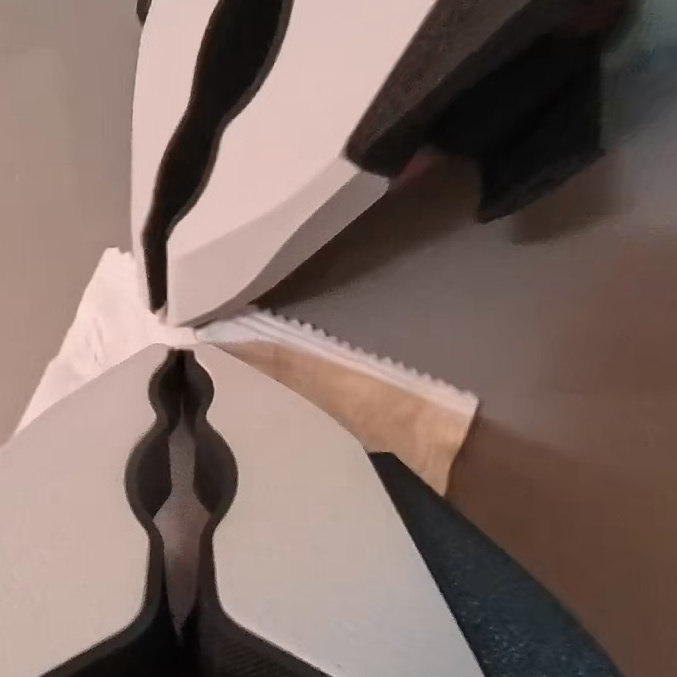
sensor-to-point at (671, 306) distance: 17.2 centimeters
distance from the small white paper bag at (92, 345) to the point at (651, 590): 13.3 centimeters
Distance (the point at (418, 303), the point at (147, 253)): 6.4 centimeters
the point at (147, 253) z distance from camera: 12.9 centimeters
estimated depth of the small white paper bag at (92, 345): 13.9 centimeters
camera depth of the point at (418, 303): 15.9 centimeters
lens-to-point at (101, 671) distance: 6.0 centimeters
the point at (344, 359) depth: 15.1 centimeters
